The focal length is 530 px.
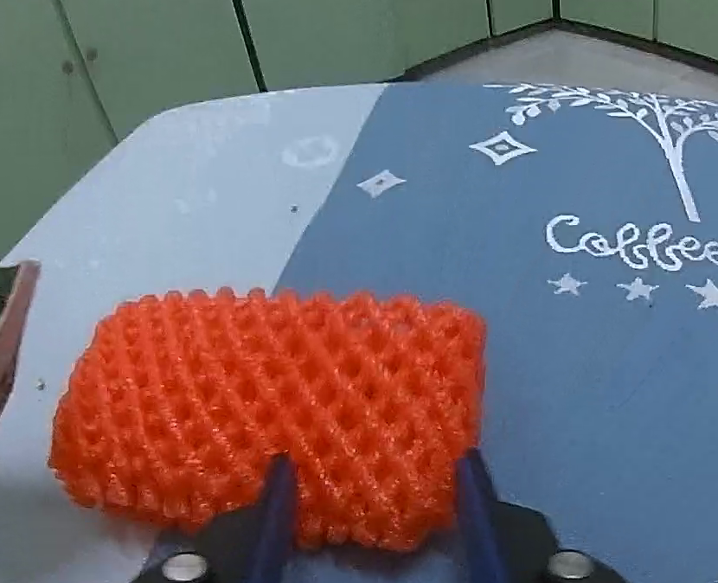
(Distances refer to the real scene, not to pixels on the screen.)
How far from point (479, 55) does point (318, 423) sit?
1975 mm

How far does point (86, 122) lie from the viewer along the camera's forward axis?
1153 mm

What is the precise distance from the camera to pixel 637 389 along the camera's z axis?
0.14 meters

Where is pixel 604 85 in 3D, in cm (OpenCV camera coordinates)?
(77.4, -67.4, 148.3)

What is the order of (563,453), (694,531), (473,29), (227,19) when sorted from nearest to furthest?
(694,531)
(563,453)
(227,19)
(473,29)

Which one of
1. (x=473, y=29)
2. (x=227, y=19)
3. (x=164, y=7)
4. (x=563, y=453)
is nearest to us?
(x=563, y=453)

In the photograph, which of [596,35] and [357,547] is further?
[596,35]

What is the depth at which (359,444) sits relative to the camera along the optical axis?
0.11 metres

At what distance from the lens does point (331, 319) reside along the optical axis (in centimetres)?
13.0

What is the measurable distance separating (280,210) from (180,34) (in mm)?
1194

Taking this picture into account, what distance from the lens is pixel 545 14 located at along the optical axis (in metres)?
1.91

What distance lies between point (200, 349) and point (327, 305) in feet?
0.12

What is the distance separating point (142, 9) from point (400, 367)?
1.32 meters

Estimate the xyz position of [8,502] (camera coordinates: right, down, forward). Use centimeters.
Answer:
(-13.2, 7.5, 15.5)

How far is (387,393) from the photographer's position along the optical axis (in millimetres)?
118

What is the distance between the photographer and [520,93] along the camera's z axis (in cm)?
29.6

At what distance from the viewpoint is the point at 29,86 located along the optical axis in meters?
1.02

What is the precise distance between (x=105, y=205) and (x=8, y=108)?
1042 mm

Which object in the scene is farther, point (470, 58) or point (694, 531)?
point (470, 58)

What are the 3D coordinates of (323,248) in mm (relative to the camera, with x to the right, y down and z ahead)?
(-15, -18, 223)

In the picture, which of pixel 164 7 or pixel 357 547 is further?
pixel 164 7

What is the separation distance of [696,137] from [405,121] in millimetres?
166

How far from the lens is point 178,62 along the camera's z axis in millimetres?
1224
